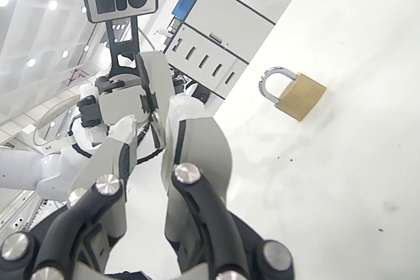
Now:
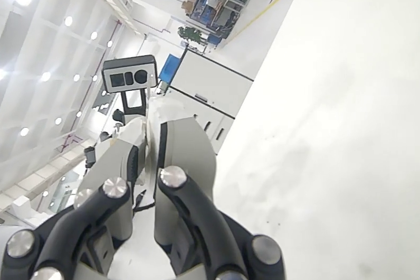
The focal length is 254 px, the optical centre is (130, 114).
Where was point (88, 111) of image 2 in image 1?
[96, 46]
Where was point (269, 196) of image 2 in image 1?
[288, 135]
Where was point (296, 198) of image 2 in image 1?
[319, 137]
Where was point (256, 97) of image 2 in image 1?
[284, 35]
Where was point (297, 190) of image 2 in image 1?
[321, 129]
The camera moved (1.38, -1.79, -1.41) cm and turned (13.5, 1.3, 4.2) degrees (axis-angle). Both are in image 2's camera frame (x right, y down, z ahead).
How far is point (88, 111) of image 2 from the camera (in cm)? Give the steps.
Same point in image 1: (96, 46)
Lens distortion: small
Corrected for the turn = (96, 46) rotated by (-13.5, -1.3, -4.2) degrees = (89, 110)
Parallax in x = 89 - 88 = 1 px, too small to triangulate
Depth ≈ 628.9 cm
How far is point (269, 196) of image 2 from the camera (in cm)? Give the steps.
Same point in image 1: (288, 135)
Lens distortion: small
Corrected for the turn = (288, 135) rotated by (-13.5, -1.3, -4.2) degrees = (290, 185)
Parallax in x = 290 - 269 = 21 px
Pixels from centre = 290 - 130 = 160 px
Depth = (focal length · move right - pixels from centre · move ahead) / parallax = (254 · 1.38 - 160 · (-1.41)) / 21 = (350.52 - (-225.6)) / 21 = 576.12 / 21 = 27.4 cm
